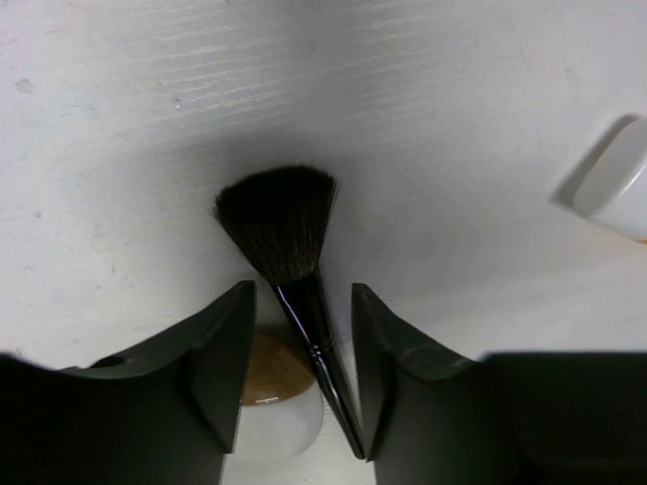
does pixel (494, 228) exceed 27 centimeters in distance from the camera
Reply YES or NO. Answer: NO
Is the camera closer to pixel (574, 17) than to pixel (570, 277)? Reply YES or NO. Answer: YES
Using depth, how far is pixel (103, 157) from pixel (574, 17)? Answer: 14.1 centimeters
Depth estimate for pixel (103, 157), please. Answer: 12.1 centimeters
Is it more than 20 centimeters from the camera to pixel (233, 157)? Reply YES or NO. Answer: NO
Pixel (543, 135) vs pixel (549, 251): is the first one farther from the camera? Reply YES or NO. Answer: NO
